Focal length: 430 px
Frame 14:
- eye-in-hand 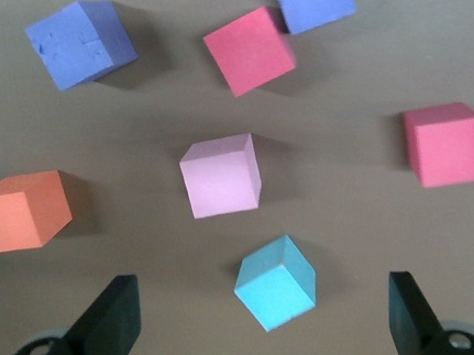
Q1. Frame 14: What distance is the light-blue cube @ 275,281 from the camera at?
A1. 429 mm

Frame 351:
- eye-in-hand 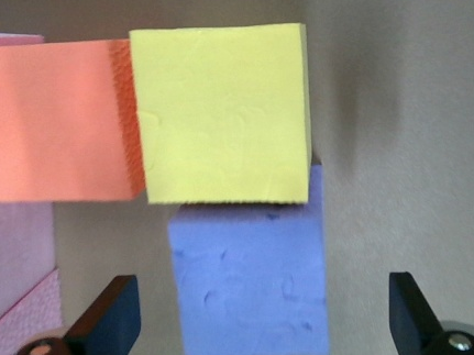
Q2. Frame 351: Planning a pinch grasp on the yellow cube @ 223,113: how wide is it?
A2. 62 mm

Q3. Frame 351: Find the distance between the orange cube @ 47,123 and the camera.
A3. 154 mm

